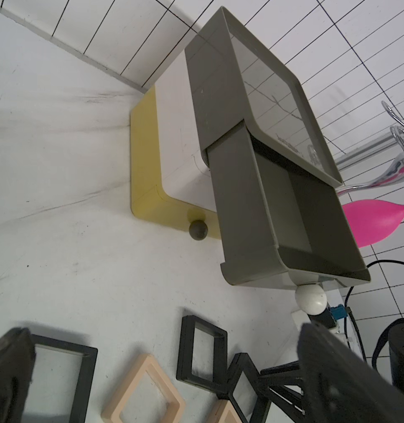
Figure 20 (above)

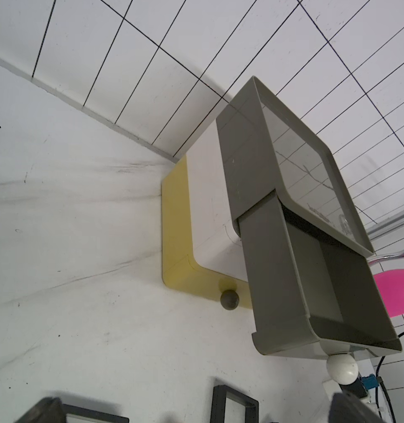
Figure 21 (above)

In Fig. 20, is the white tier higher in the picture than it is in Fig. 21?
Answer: yes
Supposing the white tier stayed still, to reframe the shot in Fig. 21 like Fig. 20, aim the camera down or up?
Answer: down
